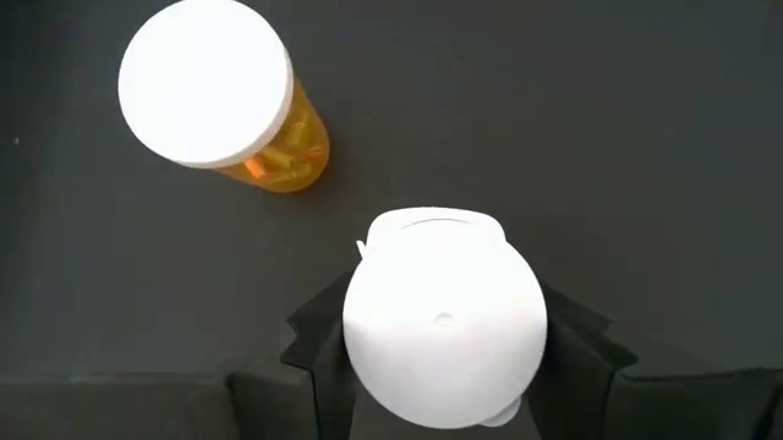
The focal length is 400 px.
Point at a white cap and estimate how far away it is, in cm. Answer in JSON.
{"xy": [204, 87], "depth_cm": 10.7}
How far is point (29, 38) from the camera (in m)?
0.19
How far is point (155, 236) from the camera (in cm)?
17.3
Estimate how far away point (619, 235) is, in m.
0.16
